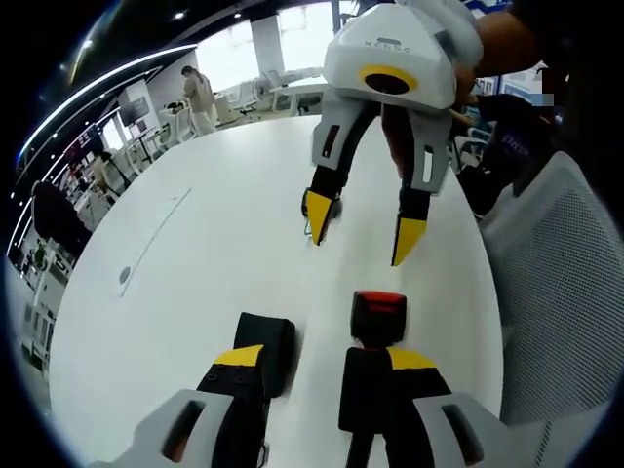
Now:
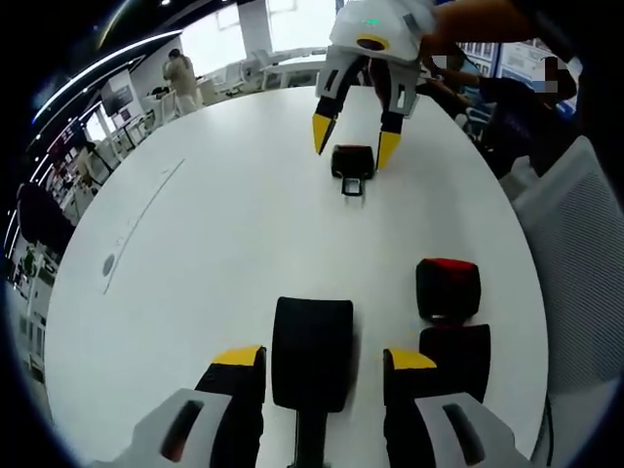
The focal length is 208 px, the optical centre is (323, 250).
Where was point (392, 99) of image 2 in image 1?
moved
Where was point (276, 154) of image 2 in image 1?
[265, 191]
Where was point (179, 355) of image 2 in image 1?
[177, 347]
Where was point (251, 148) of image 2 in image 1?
[246, 184]
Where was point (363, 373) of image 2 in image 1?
[301, 374]
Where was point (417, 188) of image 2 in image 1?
[379, 224]
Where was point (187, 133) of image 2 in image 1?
[197, 159]
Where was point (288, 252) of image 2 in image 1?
[260, 278]
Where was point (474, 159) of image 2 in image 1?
[450, 189]
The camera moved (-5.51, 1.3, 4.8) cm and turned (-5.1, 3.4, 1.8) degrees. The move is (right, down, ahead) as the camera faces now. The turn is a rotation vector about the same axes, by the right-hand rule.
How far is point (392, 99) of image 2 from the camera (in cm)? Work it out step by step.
In image 1: it moved, so can't triangulate
Estimated depth ~ 16.2 cm
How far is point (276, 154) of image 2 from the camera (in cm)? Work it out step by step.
In image 1: (265, 191)
Lens distortion: too large to triangulate
Estimated depth ~ 27.7 cm
